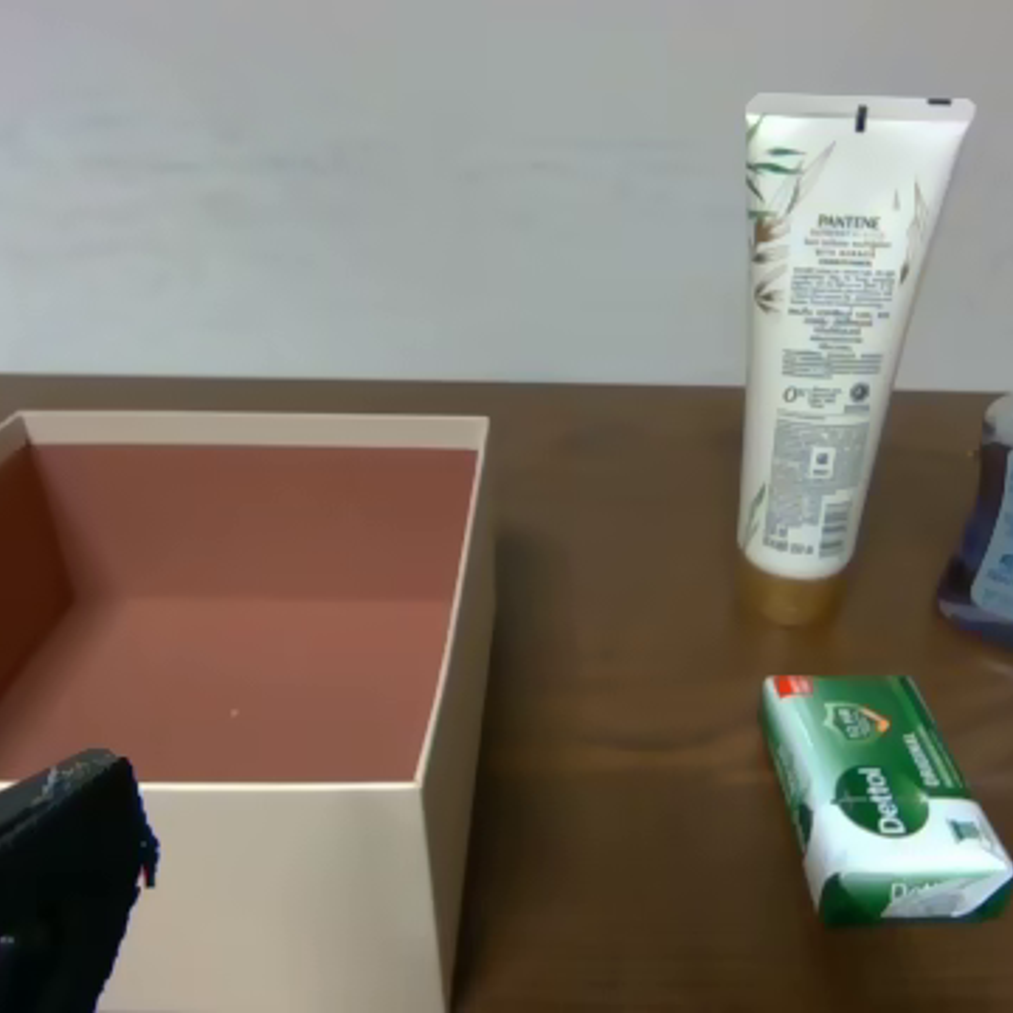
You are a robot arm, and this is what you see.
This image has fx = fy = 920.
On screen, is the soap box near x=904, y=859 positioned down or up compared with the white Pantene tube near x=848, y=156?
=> down
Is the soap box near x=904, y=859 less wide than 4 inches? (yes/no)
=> yes
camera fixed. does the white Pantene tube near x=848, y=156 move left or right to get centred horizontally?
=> left
